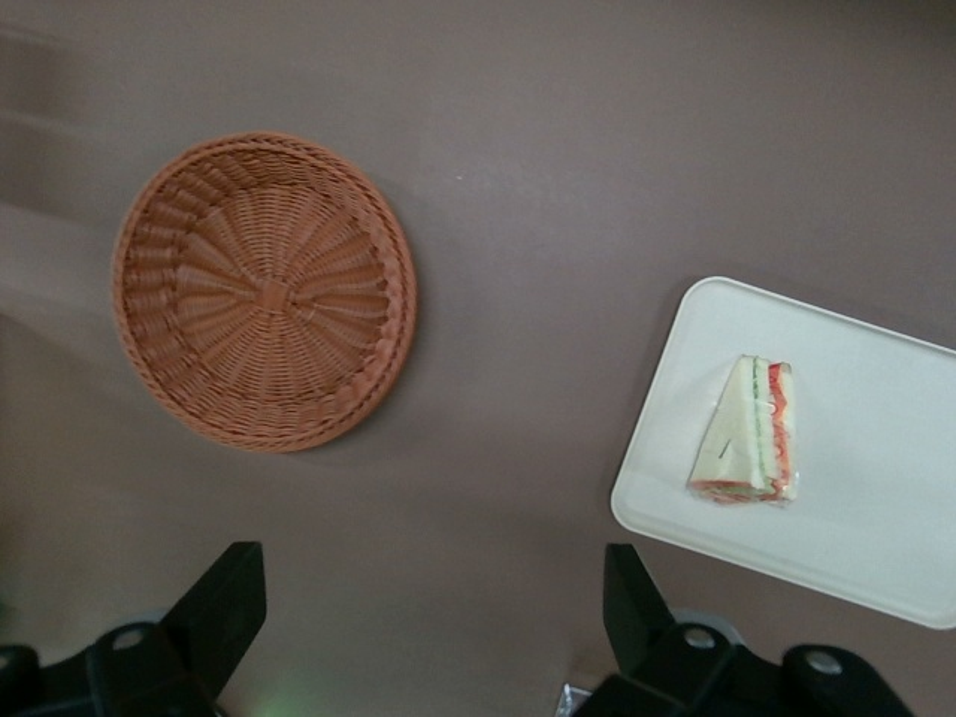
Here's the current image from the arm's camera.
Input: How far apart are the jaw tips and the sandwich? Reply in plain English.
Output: The distance from the fingertips to the sandwich is 41.4 cm.
